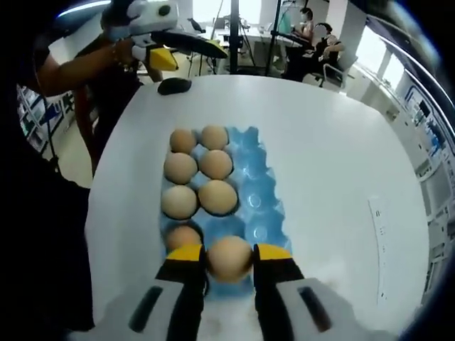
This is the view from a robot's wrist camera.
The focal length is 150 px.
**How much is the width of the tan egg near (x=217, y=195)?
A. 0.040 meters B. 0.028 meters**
A. 0.040 meters

